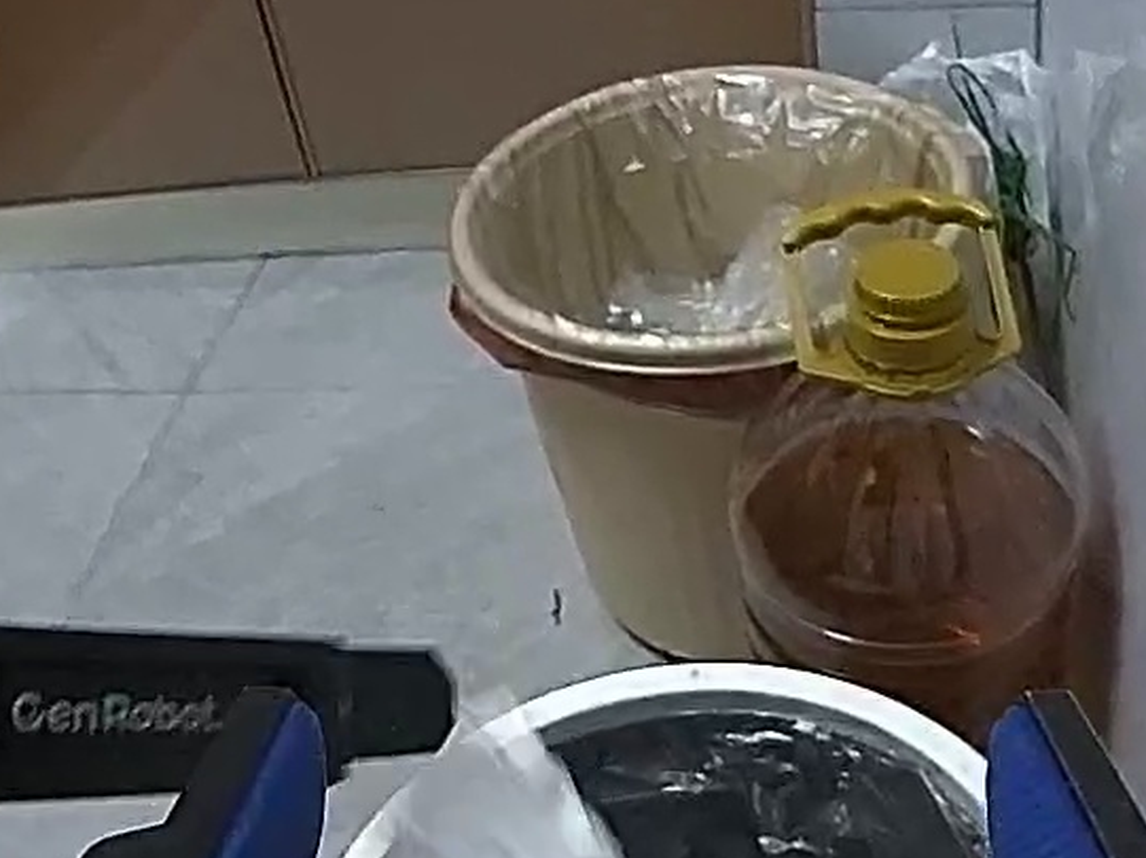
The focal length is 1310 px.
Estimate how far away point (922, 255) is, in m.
0.49
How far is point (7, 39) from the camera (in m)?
1.08
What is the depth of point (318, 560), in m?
0.91
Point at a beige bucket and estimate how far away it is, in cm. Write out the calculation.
Location: (623, 234)
Endpoints: (563, 504), (782, 69)
Size in the image = √((782 - 563)² + (504 - 69)²) = 487 px
Physical size ≈ 28.8 cm
Depth = focal length × physical size / size in the image = 1310 × 28.8 / 487 = 77.5 cm
